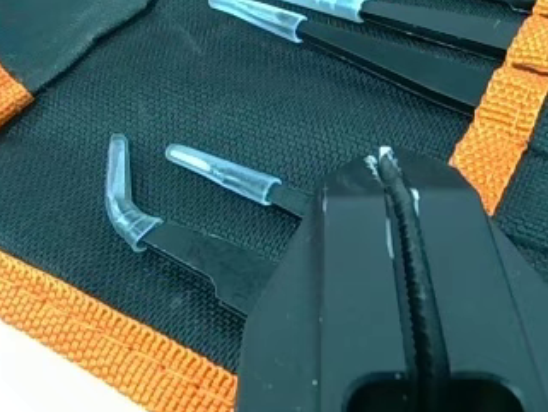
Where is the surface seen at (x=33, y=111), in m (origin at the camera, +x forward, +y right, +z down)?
(0.134, -0.048, -0.019)

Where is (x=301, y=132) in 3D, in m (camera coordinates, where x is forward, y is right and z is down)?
(0.118, 0.005, -0.013)

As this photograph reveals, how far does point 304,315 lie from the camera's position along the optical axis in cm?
6.6

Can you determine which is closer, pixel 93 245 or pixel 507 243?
pixel 507 243

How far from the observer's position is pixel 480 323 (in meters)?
0.064

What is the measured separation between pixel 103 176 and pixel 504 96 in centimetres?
7.2

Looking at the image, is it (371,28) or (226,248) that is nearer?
(226,248)

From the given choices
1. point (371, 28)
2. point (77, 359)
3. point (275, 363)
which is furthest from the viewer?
point (371, 28)

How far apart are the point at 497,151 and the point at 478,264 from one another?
0.127 feet

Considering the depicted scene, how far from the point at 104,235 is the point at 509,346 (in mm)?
73

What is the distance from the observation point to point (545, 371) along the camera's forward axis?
0.200 ft

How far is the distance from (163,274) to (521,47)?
73mm

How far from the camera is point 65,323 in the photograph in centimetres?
10.7

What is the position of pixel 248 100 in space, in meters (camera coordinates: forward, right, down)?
(0.125, -0.005, -0.020)

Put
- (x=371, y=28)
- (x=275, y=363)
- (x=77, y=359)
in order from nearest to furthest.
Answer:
(x=275, y=363), (x=77, y=359), (x=371, y=28)

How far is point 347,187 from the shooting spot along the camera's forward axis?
84 millimetres

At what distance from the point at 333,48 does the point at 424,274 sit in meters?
0.067

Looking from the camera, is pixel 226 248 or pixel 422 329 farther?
pixel 226 248

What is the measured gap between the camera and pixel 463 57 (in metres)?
0.119

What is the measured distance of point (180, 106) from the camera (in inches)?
5.01

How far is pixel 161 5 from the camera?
0.149m

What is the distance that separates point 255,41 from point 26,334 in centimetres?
6.8

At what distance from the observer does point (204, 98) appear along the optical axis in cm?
12.7
